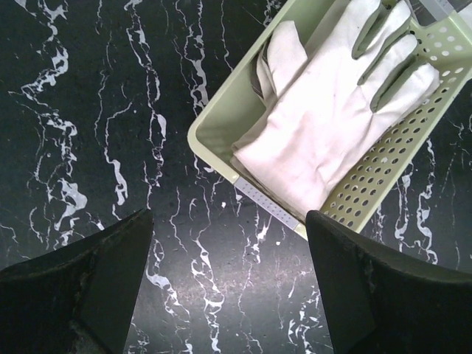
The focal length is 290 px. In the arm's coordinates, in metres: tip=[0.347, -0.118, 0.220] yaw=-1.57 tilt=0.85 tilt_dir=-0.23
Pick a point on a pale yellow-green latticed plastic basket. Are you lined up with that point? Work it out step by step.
Pale yellow-green latticed plastic basket: at (234, 107)
Spot straight below the gripper: (188, 186)
Offset right in the picture ≈ 0.055 m
Offset up in the picture ≈ 0.096 m
Picture right, in the arm's axes = (cos(yaw), sin(yaw)) = (cos(-1.57), sin(-1.57)) = (0.001, -1.000)
Picture up, in the arm's axes = (-sin(yaw), cos(yaw)) = (1.000, 0.001)
Move = offset right × picture right + offset up × picture up = 0.055 × (0.001, -1.000) + 0.096 × (1.000, 0.001) = (0.096, -0.055) m
New position = tip + move = (0.347, -0.118) + (0.096, -0.055) = (0.443, -0.173) m
Length of the move = √(0.096² + (-0.055)²) = 0.111 m
Lined up (within 0.02 m)? 0.111 ≥ 0.02, so no
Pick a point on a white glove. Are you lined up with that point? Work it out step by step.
White glove: at (328, 119)
Spot straight below the gripper: (188, 186)
Offset right in the picture ≈ 0.159 m
Offset up in the picture ≈ 0.080 m
Picture right, in the arm's axes = (cos(yaw), sin(yaw)) = (cos(-1.57), sin(-1.57)) = (0.001, -1.000)
Picture up, in the arm's axes = (-sin(yaw), cos(yaw)) = (1.000, 0.001)
Move = offset right × picture right + offset up × picture up = 0.159 × (0.001, -1.000) + 0.080 × (1.000, 0.001) = (0.080, -0.159) m
New position = tip + move = (0.347, -0.118) + (0.080, -0.159) = (0.427, -0.277) m
Length of the move = √(0.080² + (-0.159)²) = 0.178 m
Lined up (within 0.02 m)? 0.178 ≥ 0.02, so no
